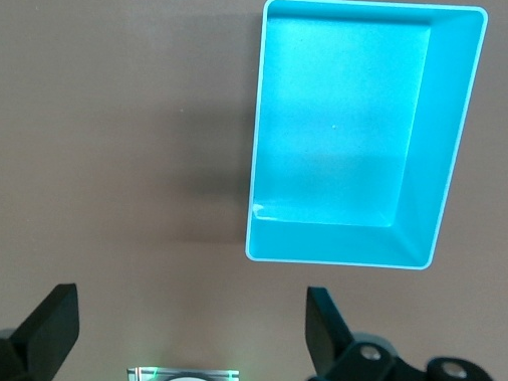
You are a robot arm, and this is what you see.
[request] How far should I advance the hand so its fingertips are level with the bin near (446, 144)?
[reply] about 0.307m
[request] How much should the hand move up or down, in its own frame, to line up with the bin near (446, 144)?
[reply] 0.038m up
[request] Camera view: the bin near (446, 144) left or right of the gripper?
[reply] right
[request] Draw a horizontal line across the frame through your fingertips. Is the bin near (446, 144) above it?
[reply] yes
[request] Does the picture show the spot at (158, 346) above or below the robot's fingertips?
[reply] below
